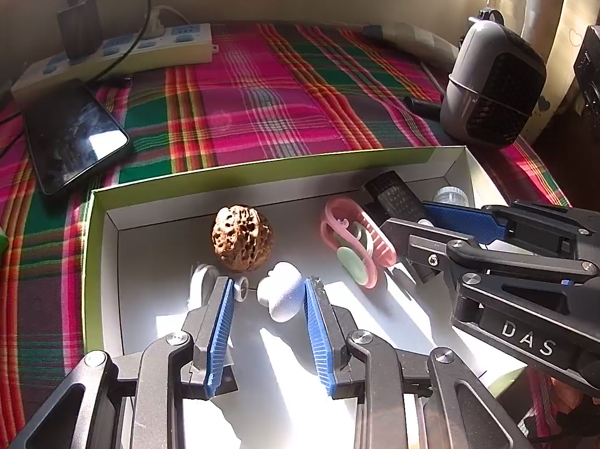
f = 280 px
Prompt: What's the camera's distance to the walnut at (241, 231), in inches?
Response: 4.6 inches.

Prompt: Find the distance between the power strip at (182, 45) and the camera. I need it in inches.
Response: It's about 9.3 inches away.

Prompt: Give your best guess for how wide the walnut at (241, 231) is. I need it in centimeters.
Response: About 2.8 centimeters.

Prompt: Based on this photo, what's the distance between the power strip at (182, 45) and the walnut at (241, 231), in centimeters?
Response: I get 23.1 centimeters.

